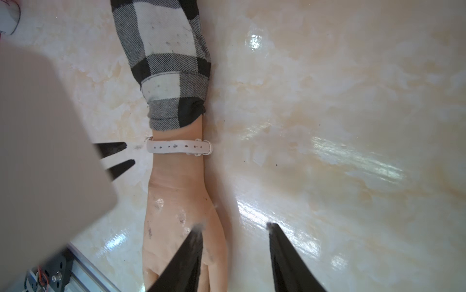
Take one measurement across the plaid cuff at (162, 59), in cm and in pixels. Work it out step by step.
Physical span ≈ 6.5 cm
Edges: (130, 67), (207, 48)
Apparent span = √((207 − 130)² + (67 − 48)²) = 79 px
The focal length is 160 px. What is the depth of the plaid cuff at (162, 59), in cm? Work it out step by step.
Depth = focal length × physical span / apparent span = 160 × 6.5 / 79 = 13.2 cm
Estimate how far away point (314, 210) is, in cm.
14.1
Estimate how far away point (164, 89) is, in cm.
13.1
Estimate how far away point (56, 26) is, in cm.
26.7
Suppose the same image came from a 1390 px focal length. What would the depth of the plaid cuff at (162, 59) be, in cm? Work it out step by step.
Depth = focal length × physical span / apparent span = 1390 × 6.5 / 79 = 114.4 cm
